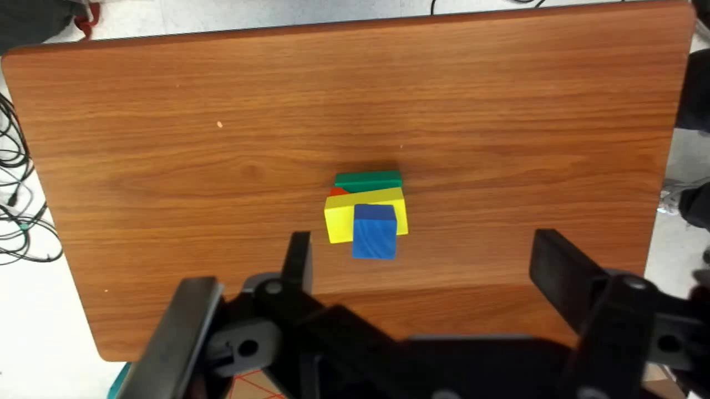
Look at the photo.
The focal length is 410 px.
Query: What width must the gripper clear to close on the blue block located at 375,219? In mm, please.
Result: ~28 millimetres
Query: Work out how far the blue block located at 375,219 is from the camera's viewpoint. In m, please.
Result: ~0.265 metres
